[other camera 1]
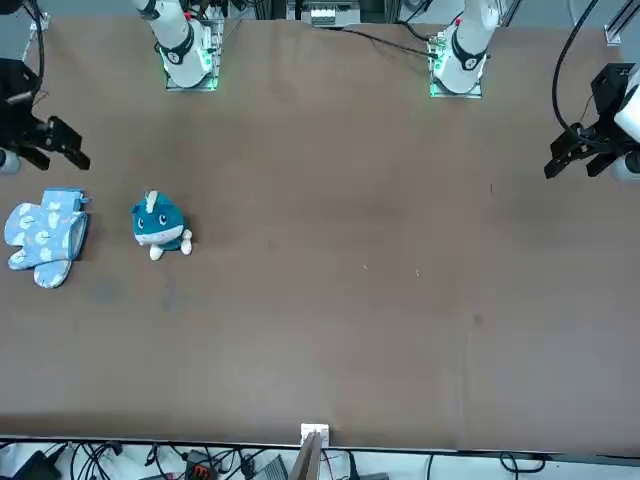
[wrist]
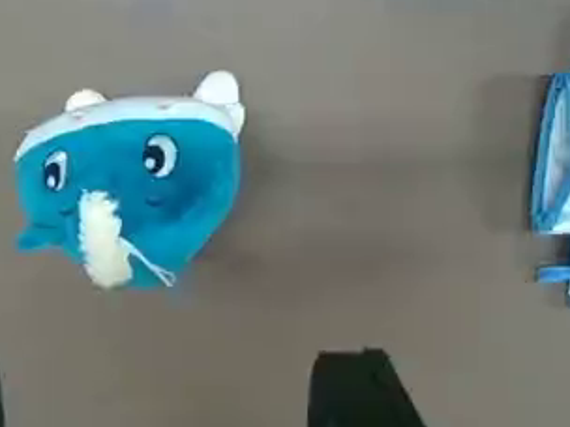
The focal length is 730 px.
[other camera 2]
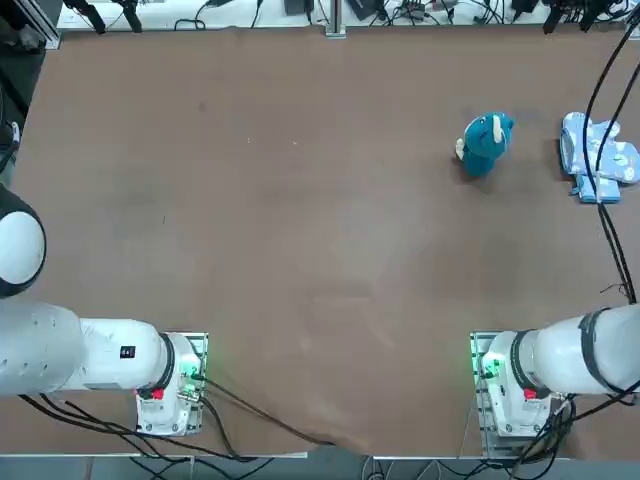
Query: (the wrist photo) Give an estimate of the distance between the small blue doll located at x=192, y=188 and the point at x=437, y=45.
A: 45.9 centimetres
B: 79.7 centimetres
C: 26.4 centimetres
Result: C: 26.4 centimetres
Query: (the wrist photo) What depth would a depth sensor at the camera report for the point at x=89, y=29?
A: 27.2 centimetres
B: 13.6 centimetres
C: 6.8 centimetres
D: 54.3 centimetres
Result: D: 54.3 centimetres
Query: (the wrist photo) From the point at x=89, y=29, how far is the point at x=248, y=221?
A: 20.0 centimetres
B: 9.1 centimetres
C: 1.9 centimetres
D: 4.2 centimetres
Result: A: 20.0 centimetres
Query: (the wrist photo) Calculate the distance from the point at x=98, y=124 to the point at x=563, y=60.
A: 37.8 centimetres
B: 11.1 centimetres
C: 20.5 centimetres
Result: A: 37.8 centimetres
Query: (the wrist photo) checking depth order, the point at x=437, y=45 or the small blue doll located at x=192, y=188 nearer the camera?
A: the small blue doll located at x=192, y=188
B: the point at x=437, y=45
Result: A: the small blue doll located at x=192, y=188
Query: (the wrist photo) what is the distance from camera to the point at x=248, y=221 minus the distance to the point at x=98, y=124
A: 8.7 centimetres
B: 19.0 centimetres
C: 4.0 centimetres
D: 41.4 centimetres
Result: B: 19.0 centimetres
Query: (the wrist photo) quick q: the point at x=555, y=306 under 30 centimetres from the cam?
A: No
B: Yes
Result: A: No
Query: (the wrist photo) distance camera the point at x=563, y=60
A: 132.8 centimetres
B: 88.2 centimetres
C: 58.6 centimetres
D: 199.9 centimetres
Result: C: 58.6 centimetres
